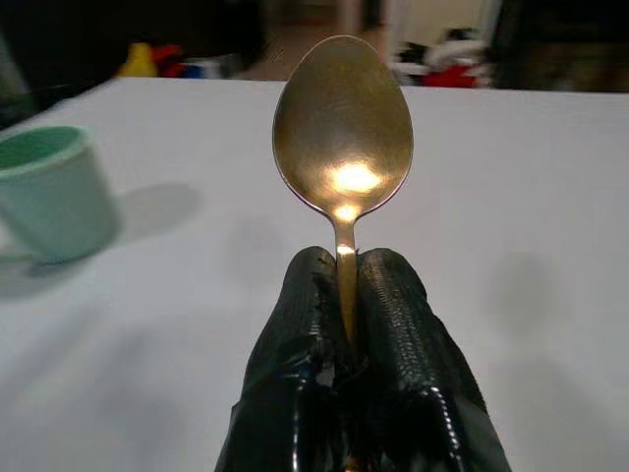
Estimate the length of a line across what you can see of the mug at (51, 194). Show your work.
Real size ≈ 10.7 cm
Endpoints: (30, 130), (73, 260)
Size in the image = √((73 − 30)² + (260 − 130)²) = 137 px
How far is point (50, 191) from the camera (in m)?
0.260
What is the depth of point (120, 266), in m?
0.288
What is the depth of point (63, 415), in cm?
20.1
